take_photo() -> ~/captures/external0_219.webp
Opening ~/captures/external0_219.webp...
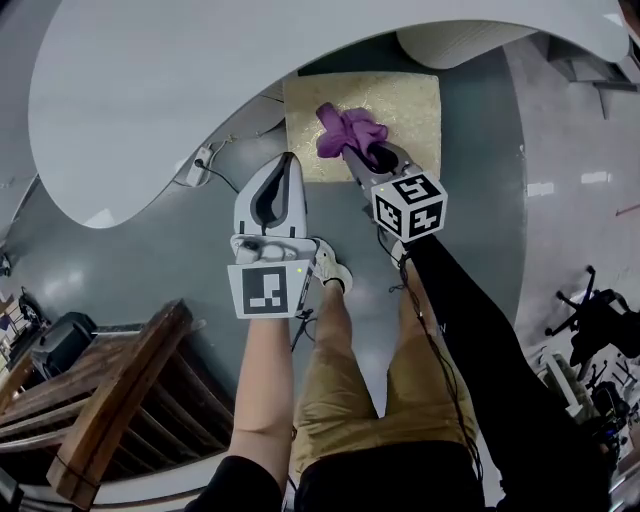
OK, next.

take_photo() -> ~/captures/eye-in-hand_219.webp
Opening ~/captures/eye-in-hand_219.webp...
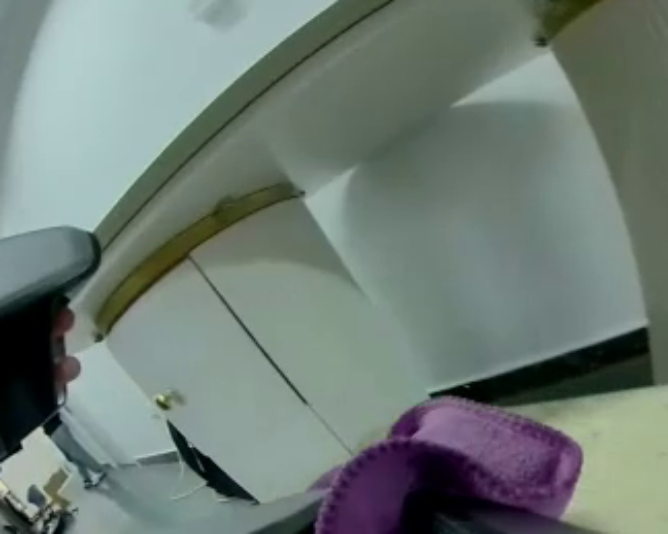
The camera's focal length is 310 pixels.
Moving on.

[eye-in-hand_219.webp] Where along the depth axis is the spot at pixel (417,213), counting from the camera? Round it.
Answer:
27 inches
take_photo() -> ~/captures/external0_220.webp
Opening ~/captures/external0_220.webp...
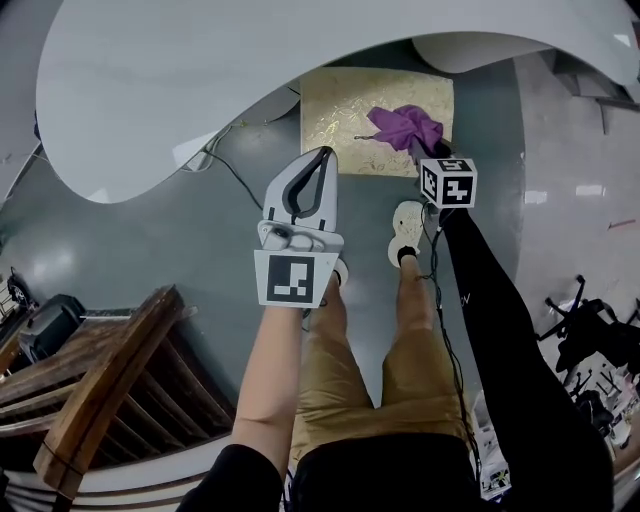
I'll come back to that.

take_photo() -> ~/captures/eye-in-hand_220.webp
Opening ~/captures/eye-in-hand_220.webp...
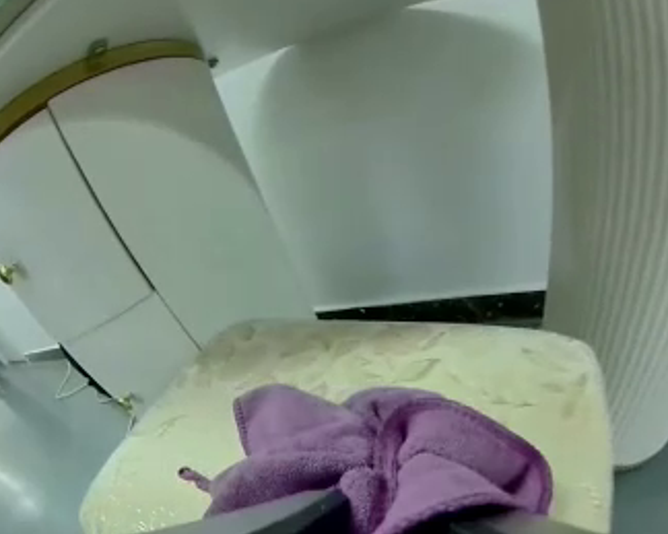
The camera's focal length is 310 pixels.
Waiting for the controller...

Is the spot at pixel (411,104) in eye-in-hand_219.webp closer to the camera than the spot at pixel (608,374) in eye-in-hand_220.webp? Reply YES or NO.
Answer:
NO
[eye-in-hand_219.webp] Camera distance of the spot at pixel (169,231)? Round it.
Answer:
13 inches
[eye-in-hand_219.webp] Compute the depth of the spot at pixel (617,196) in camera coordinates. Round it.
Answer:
13 inches
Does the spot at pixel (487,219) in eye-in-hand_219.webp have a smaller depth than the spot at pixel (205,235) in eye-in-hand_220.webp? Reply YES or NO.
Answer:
NO
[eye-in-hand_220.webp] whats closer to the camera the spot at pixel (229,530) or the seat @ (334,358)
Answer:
the spot at pixel (229,530)
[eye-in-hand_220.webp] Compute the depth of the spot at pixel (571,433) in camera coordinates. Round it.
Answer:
4 inches
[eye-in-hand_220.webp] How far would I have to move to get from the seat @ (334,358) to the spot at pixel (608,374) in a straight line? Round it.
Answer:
14 inches
